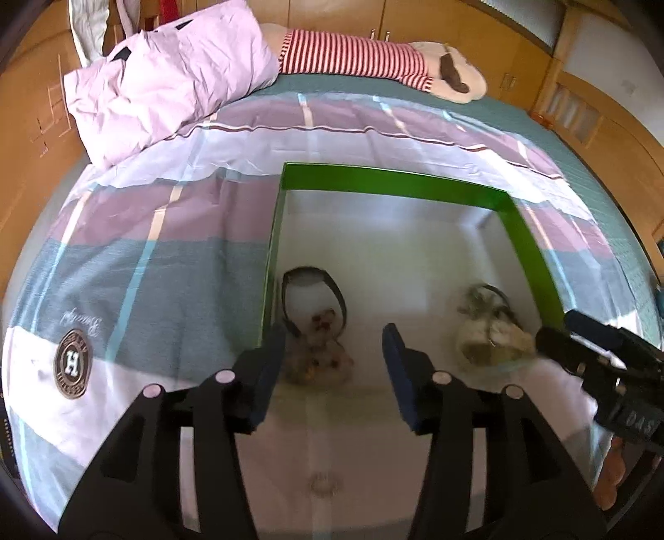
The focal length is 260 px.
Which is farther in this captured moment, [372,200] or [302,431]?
[372,200]

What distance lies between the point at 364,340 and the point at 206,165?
0.329m

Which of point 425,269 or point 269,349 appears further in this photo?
point 425,269

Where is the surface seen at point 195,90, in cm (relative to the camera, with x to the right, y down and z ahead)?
(-27.1, -34.5, 36.4)

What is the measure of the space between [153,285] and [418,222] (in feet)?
1.021

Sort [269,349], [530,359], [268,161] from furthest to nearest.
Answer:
1. [268,161]
2. [530,359]
3. [269,349]

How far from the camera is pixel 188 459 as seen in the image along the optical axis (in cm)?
13.7

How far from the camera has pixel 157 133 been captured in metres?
0.355

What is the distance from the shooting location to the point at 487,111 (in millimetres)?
724

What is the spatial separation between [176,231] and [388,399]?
28.3 cm

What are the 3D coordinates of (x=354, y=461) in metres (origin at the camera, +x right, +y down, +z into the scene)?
(0.017, 0.154, 0.156)

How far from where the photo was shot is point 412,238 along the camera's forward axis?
0.936ft

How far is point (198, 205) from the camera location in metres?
0.282

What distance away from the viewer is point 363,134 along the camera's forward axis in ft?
1.388

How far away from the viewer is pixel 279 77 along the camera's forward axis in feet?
2.046

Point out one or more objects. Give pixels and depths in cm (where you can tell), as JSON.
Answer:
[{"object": "striped plush toy", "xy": [374, 58], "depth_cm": 64.1}, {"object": "green box", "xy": [394, 179], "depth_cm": 24.8}, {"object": "gold brooch", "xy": [320, 362], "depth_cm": 18.9}, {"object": "pink pillow", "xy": [166, 92], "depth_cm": 32.8}, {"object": "black bracelet", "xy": [313, 291]}]

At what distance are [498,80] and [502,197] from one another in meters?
1.243

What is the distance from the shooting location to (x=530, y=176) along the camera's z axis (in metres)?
0.450
